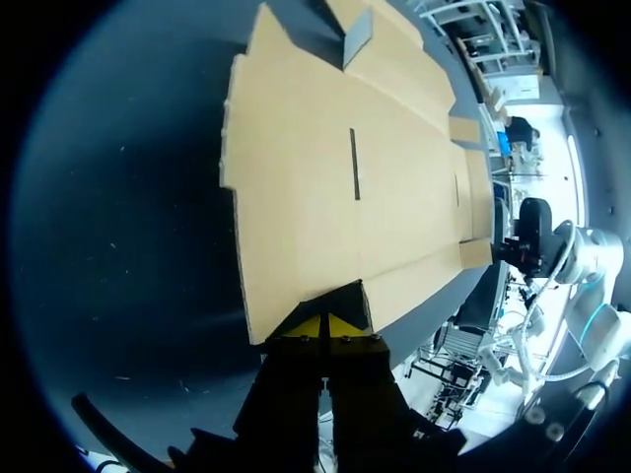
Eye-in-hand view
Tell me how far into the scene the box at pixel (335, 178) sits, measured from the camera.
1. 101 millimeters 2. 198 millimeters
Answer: 1
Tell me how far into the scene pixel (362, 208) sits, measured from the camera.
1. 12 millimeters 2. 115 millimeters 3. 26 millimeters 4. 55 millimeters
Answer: 2
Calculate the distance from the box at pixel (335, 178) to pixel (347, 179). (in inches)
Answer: 0.3 inches
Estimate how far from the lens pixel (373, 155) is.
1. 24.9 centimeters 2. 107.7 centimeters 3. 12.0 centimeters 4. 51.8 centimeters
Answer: 3
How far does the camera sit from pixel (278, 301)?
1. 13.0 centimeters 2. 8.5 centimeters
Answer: 2
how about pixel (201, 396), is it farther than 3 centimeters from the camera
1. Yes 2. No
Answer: 1
